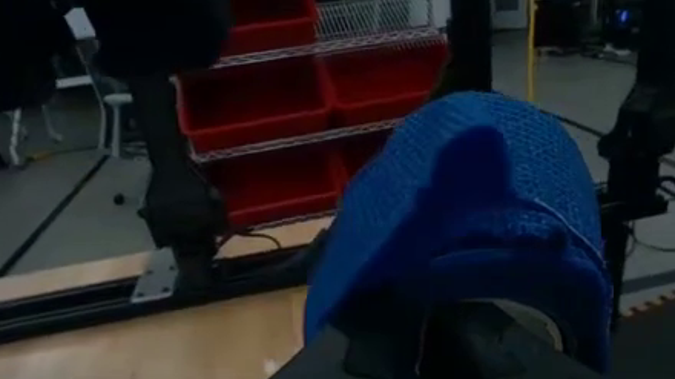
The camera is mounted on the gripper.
The surface at (460, 34) is at a depth of 2 feet.
The surface at (646, 247) is at a depth of 6 feet.
Weighing the surface at (632, 114) against the surface at (11, 246) for camera distance, the nearer is the surface at (632, 114).
The distance from the camera to the surface at (284, 272) is 2 feet.
The distance between the lens and the surface at (649, 284) is 6 feet.
